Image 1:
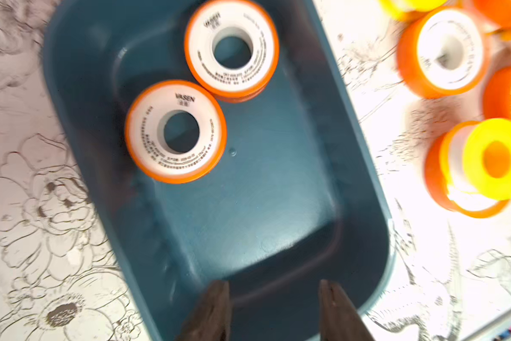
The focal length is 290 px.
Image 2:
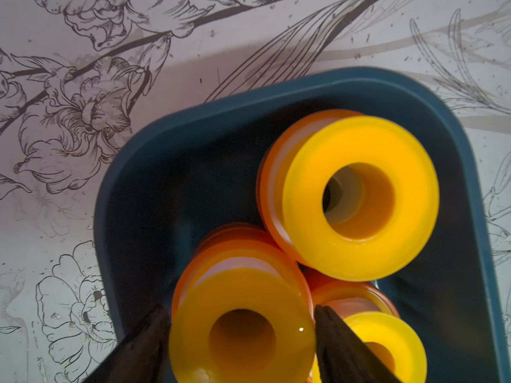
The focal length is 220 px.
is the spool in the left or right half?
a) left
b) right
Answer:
b
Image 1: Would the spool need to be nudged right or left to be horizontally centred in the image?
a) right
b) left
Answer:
a
